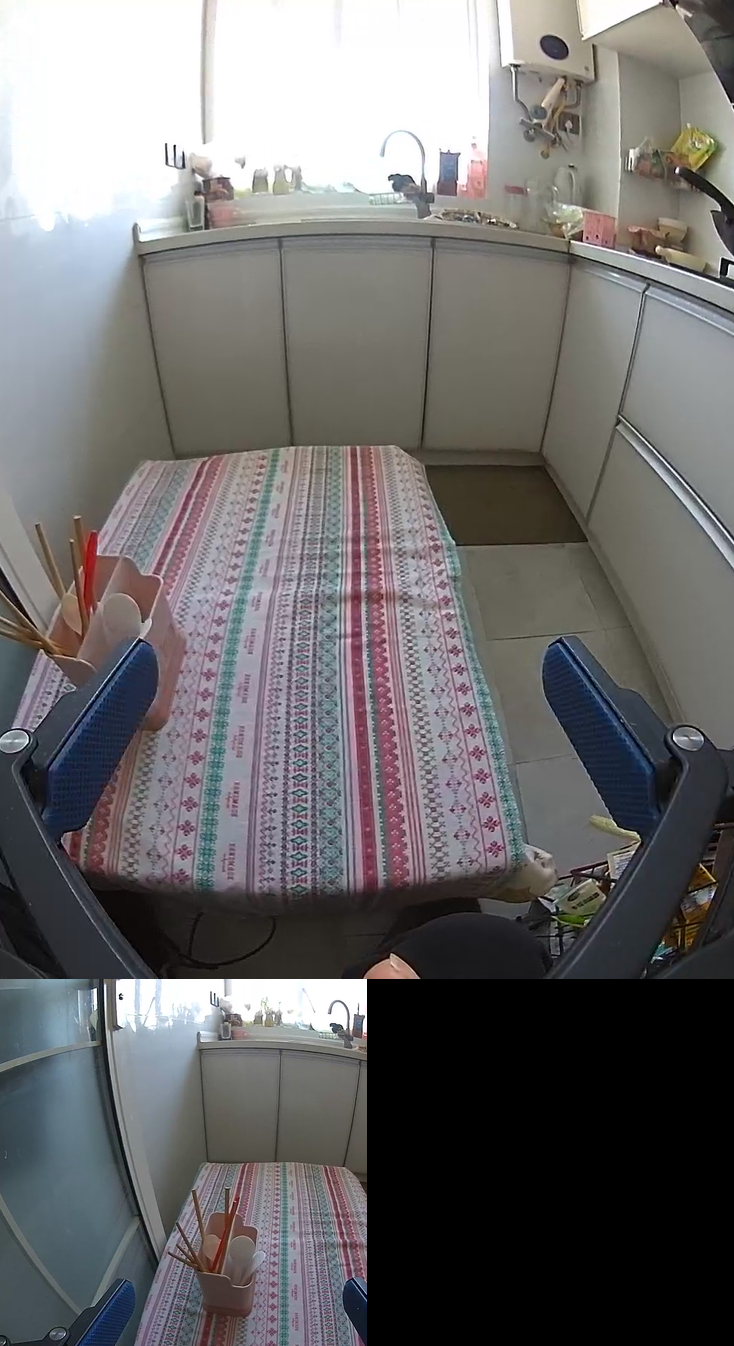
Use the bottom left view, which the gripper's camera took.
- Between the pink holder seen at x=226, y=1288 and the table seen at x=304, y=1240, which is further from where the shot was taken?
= table
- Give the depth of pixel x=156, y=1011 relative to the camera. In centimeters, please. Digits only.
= 74.2
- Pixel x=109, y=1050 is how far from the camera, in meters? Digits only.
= 0.378
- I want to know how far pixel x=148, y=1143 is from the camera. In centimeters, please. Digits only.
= 80.3
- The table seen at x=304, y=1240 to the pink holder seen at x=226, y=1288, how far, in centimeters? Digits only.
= 29.8
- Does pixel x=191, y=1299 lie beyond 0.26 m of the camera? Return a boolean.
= true
